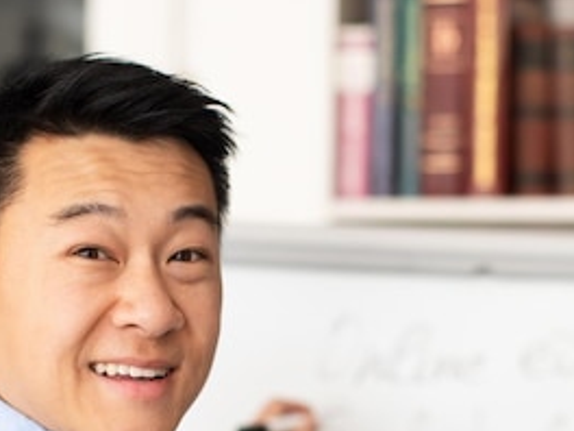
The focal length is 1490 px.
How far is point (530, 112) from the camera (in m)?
2.229
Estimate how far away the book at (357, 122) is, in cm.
227.0
